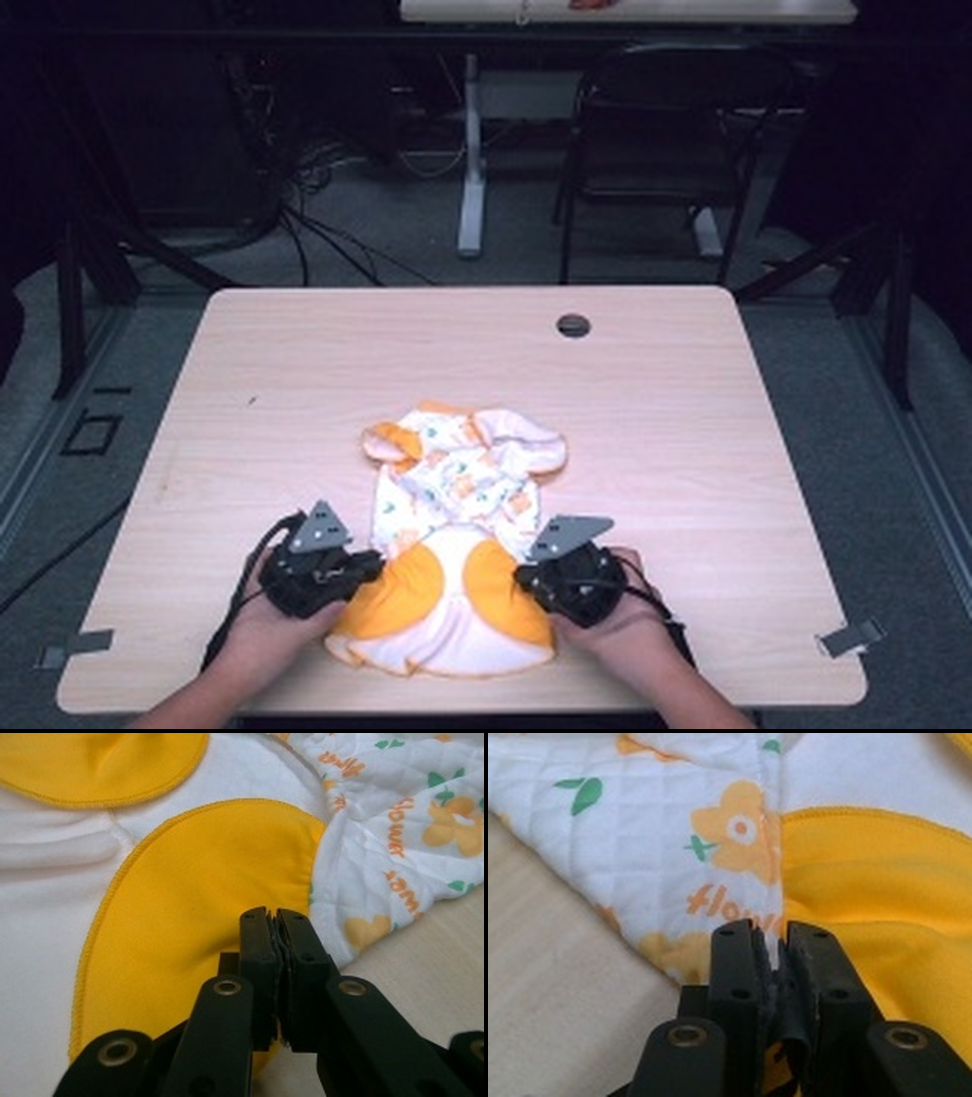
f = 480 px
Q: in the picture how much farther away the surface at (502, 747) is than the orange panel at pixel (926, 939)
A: Just about 3.8 cm.
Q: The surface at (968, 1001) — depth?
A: The depth is 9.4 cm.
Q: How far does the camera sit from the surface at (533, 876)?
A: About 12.8 cm.
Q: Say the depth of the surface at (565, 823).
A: Close to 12.2 cm.
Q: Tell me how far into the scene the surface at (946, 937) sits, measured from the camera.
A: About 10.4 cm from the camera.
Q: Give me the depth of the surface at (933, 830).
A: 13.0 cm, roughly.
